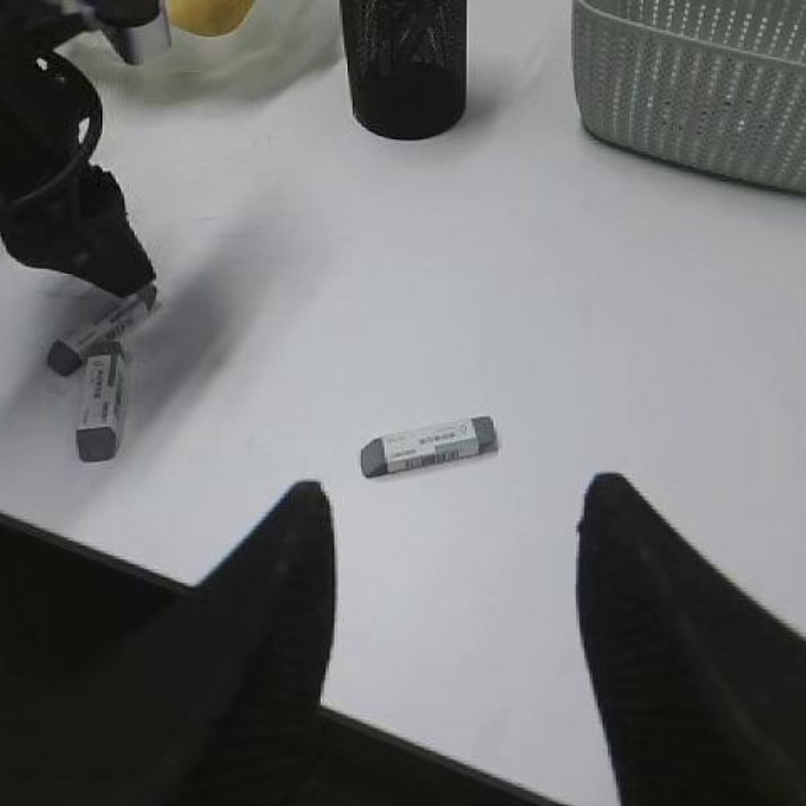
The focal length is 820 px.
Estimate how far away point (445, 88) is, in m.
0.509
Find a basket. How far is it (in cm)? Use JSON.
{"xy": [774, 93], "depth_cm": 44.4}
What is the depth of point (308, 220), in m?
0.477
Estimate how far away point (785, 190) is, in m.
0.500
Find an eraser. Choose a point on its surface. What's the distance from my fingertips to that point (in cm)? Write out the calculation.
Where the fingertips would meet: pixel (461, 545), depth ≈ 12.1 cm
Eraser: pixel (405, 452), depth ≈ 37.5 cm
Forward = object depth - fingertip depth = 37.5 - 12.1 = 25.4 cm
Right of the fingertips ≈ -2.8 cm
Down from the fingertips ≈ 1.1 cm
Straight-line distance = √(forward² + right² + down²) = √(25.4² + (-2.8)² + 1.1²) = 25.6 cm
